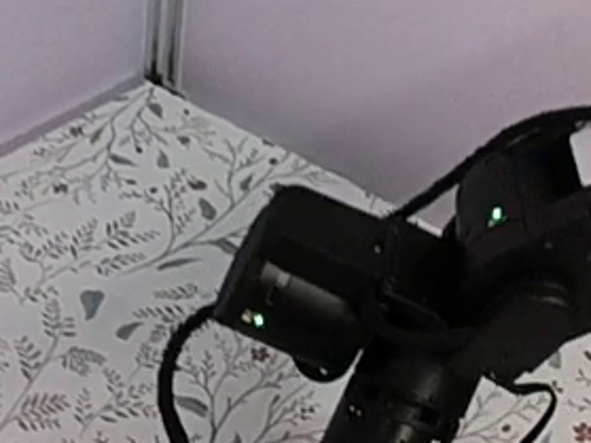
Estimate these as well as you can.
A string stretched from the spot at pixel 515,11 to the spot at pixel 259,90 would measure 31 cm.
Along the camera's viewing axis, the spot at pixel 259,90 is 79 cm out.
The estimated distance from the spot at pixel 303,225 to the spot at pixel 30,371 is 28 cm.
